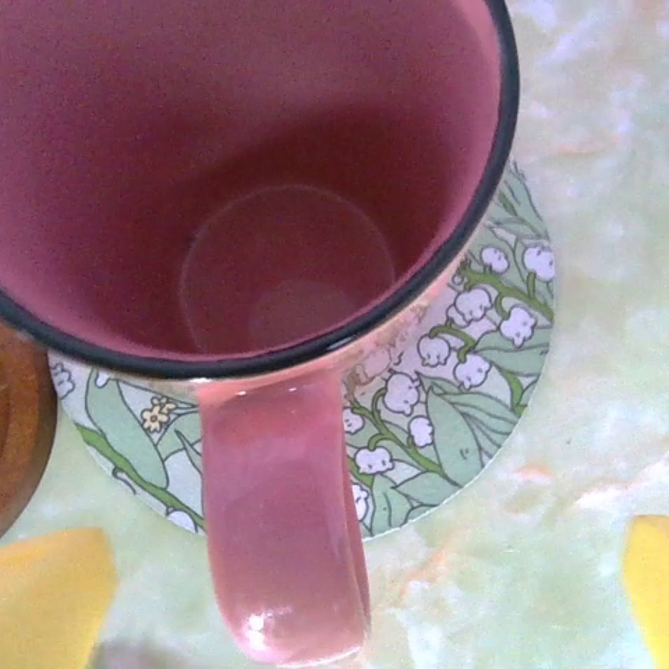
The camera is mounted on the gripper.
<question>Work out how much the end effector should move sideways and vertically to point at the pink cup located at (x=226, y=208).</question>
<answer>I'd say 1.8 inches to the left and 1.3 inches up.</answer>
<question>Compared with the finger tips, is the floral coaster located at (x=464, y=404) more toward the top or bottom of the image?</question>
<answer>The floral coaster located at (x=464, y=404) is closer to the top edge than the finger tips.</answer>
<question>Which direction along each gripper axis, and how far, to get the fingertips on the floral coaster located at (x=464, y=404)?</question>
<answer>Using the gripper's own axes, the move from the fingertips to the floral coaster located at (x=464, y=404) is 1.4 inches to the right, 1.0 inches down and 3.4 inches forward.</answer>
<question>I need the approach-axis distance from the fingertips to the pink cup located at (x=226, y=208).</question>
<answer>Still 4.7 inches.</answer>
